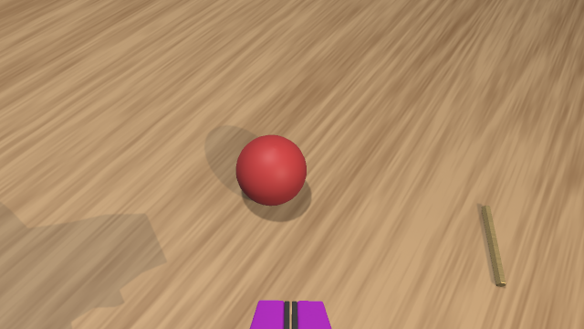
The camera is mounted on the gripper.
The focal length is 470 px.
Along the camera's viewing axis, the ball at x=271, y=170 is 24.3 centimetres out.
Of the two, the point at x=375, y=135 and the point at x=414, y=235, the farther is the point at x=375, y=135.
The point at x=435, y=307 sits 24.8 centimetres from the camera.
From the viewpoint of this photo, the point at x=443, y=47 is 39.9 centimetres away.
The estimated depth of the point at x=355, y=321 from the camera is 23.6 centimetres.
In camera coordinates, the point at x=554, y=46 has a depth of 42.6 centimetres.
The point at x=527, y=88 appears at a camera distance of 38.0 centimetres.
The estimated distance from the ball at x=271, y=170 to the point at x=443, y=47 is 23.3 centimetres.
